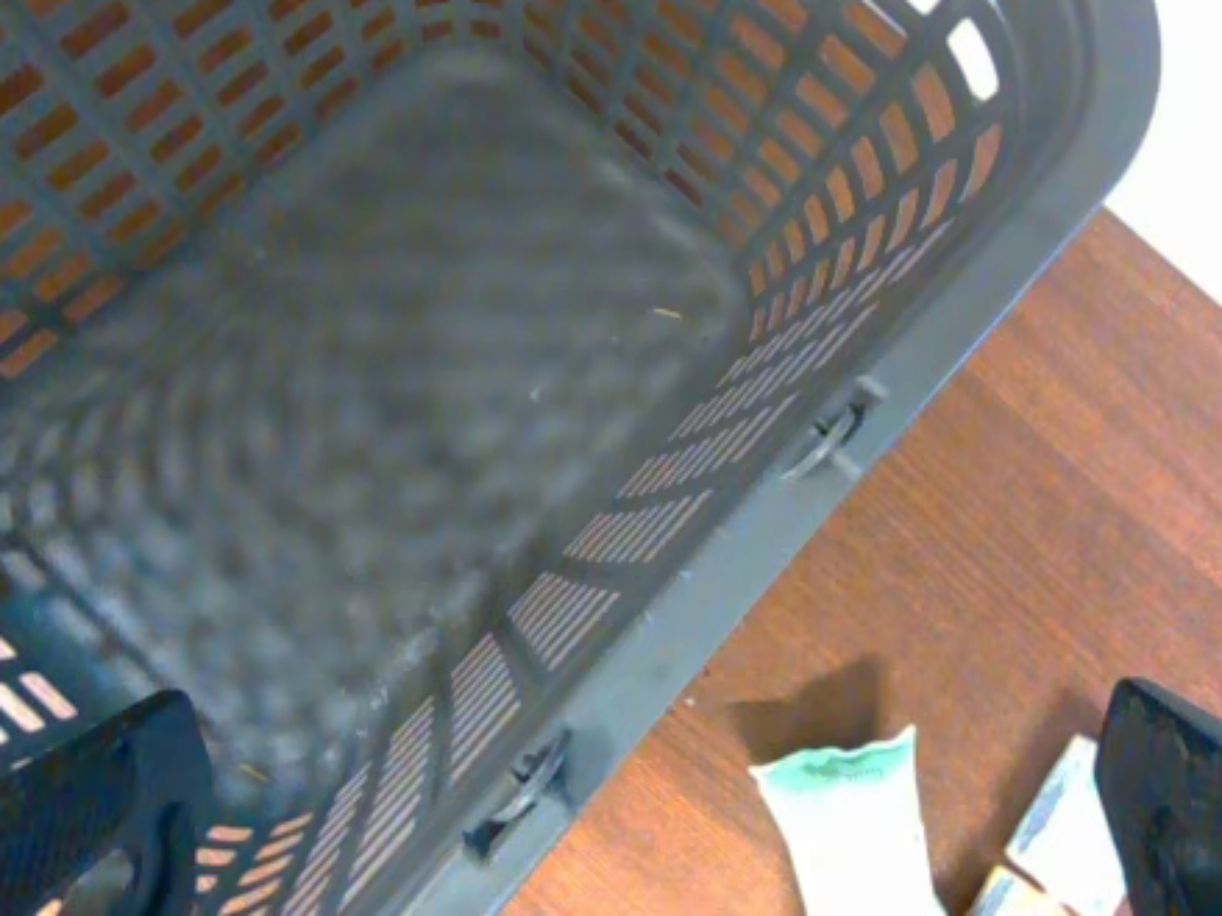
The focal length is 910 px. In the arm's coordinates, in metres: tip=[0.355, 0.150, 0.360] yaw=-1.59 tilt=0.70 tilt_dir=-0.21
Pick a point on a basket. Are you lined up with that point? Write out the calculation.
Basket: pixel (382, 263)
Going straight down, the gripper lands at: (581, 682)
Offset right in the picture: about -0.088 m
Offset up in the picture: about 0.189 m
Picture right, in the arm's axes = (cos(yaw), sin(yaw)) = (cos(-1.59), sin(-1.59)) = (-0.019, -1.000)
Picture up, in the arm's axes = (-sin(yaw), cos(yaw)) = (1.000, -0.019)
Move = offset right * picture right + offset up * picture up = -0.088 * (-0.019, -1.000) + 0.189 * (1.000, -0.019) = (0.191, 0.084) m
New position = tip + move = (0.355, 0.150) + (0.191, 0.084) = (0.546, 0.234) m
Distance to move = sqrt(0.191^2 + 0.084^2) = 0.209 m
Lined up (within 0.02 m)? 0.209 >= 0.02, so no
